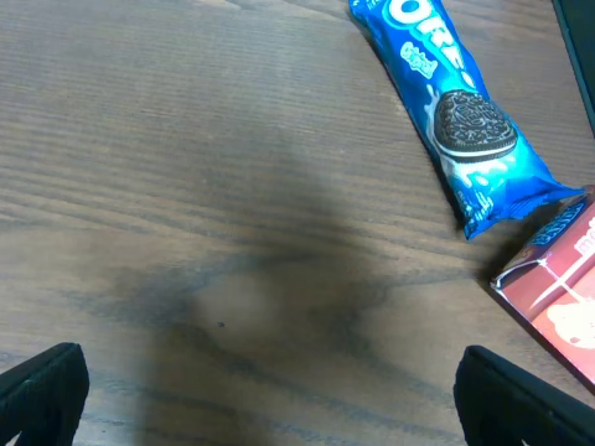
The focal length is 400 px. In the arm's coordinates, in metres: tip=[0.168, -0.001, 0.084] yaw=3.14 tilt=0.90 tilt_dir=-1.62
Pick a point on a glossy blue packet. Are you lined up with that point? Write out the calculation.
Glossy blue packet: pixel (501, 180)
Where the gripper would land if lowered straight down: (251, 388)
Gap right in the image ≈ 0.119 m
Gap up in the image ≈ 0.094 m
Image right, in the arm's axes = (cos(yaw), sin(yaw)) = (cos(3.14), sin(3.14)) = (-1.000, 0.002)
Image up, in the arm's axes = (-sin(yaw), cos(yaw)) = (-0.002, -1.000)
Move = gap right * image right + gap up * image up = 0.119 * (-1.000, 0.002) + 0.094 * (-0.002, -1.000) = (-0.119, -0.094) m
Goal = tip + move = (0.168, -0.001) + (-0.119, -0.094) = (0.049, -0.095) m
Distance to move = sqrt((-0.119)^2 + (-0.094)^2) = 0.152 m
Lined up (within 0.02 m)? 0.152 >= 0.02, so no
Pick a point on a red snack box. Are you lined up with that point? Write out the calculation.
Red snack box: pixel (580, 280)
Where the gripper would land if lowered straight down: (251, 388)
Gap right in the image ≈ 0.142 m
Gap up in the image ≈ 0.043 m
Image right, in the arm's axes = (cos(yaw), sin(yaw)) = (cos(3.14), sin(3.14)) = (-1.000, 0.002)
Image up, in the arm's axes = (-sin(yaw), cos(yaw)) = (-0.002, -1.000)
Move = gap right * image right + gap up * image up = 0.142 * (-1.000, 0.002) + 0.043 * (-0.002, -1.000) = (-0.142, -0.043) m
Goal = tip + move = (0.168, -0.001) + (-0.142, -0.043) = (0.026, -0.044) m
Distance to move = sqrt((-0.142)^2 + (-0.043)^2) = 0.148 m
Lined up (within 0.02 m)? 0.148 >= 0.02, so no
